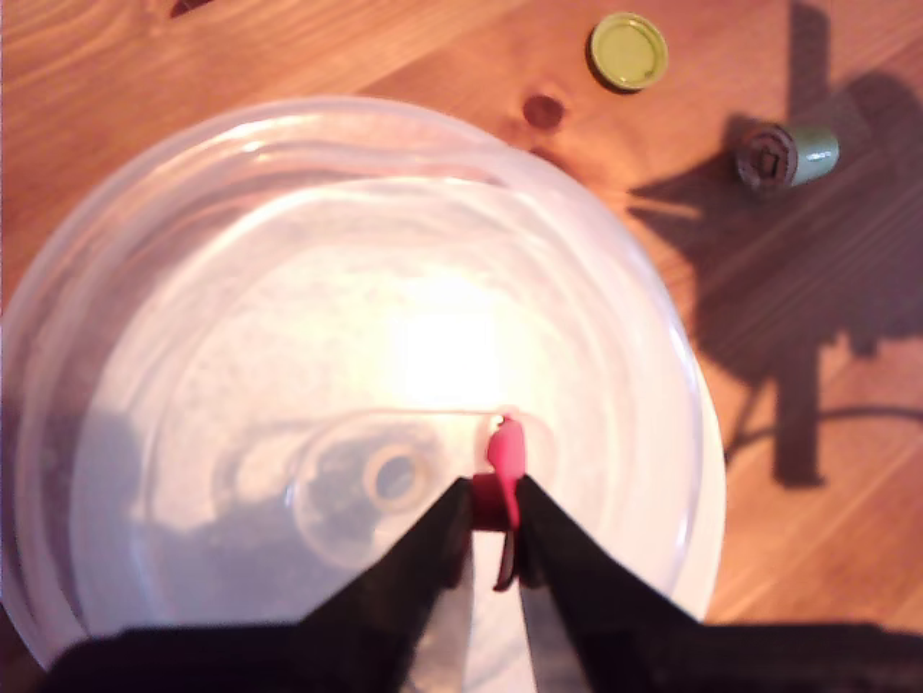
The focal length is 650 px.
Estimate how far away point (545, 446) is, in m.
0.207
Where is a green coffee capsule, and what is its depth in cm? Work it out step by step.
Pixel: (786, 153)
Opposite edges: (787, 126), (787, 186)
Size in the image = 186 − 126 = 60 px
True size ≈ 2.2 cm
Distance from the camera = focal length × true size / size in the image = 650 × 2.2 / 60 = 23.8 cm
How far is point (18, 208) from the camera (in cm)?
19.1
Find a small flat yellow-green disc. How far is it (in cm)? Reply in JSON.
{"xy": [628, 49], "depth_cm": 25.1}
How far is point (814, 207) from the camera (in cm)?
27.3
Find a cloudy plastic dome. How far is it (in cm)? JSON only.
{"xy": [362, 363], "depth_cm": 19.2}
